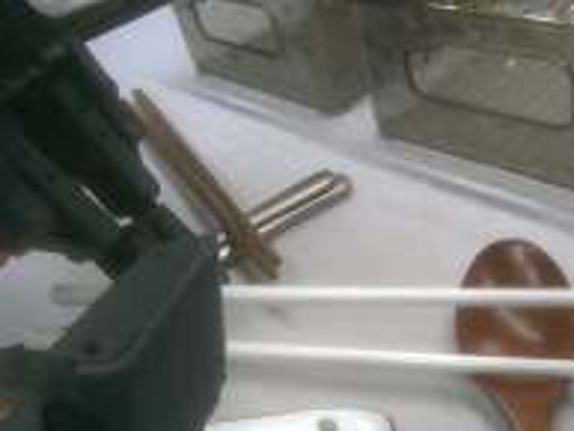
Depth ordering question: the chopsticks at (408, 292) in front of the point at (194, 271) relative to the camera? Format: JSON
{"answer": false}
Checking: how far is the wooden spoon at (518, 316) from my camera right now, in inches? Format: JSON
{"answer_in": 7.9}
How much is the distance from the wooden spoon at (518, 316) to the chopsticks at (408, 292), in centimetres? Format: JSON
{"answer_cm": 4.7}
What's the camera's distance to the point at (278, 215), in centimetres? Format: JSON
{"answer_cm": 29.9}
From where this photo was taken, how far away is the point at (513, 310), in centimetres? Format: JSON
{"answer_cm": 20.4}
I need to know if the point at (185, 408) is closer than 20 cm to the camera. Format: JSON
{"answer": true}
